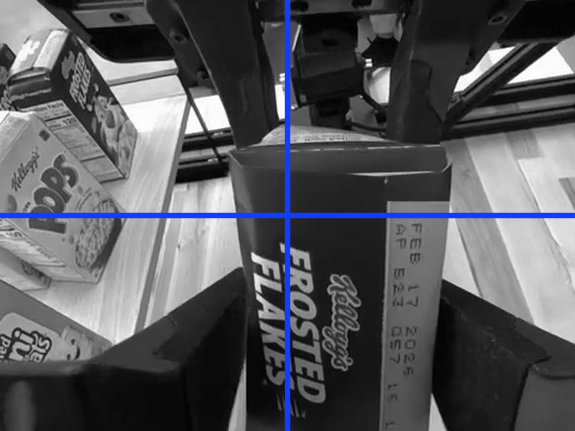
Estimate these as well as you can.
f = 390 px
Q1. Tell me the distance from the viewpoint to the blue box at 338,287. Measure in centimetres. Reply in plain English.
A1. Somewhere near 7.8 cm.

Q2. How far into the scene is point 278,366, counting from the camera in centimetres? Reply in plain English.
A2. It's about 8.4 cm away.

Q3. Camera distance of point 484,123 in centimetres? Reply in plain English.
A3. 51.7 cm or so.

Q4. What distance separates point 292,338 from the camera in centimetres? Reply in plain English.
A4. Roughly 8.2 cm.

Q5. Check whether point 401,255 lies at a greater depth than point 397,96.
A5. No

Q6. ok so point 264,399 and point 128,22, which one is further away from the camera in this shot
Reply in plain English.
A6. Point 128,22, I'd say.

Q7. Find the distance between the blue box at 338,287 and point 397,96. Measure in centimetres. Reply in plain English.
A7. About 6.9 cm.

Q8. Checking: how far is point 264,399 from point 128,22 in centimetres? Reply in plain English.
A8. I get 13.3 cm.

